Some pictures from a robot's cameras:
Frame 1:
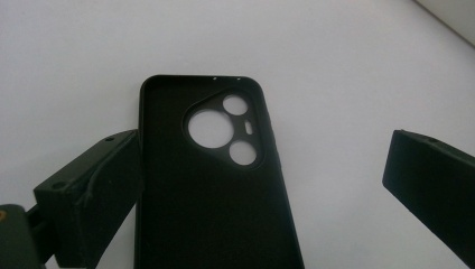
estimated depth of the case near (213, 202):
13.4 cm
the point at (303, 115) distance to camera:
18.2 cm
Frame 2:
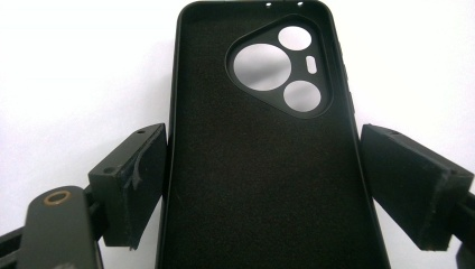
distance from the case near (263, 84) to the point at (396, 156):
8.9 cm
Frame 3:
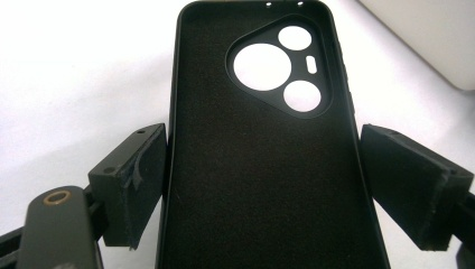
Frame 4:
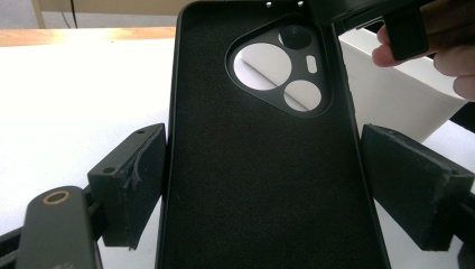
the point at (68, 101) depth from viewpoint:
23.2 cm
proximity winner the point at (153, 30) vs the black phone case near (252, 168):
The black phone case near (252, 168)
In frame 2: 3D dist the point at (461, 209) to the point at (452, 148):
9.6 cm
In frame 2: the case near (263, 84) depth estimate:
14.9 cm
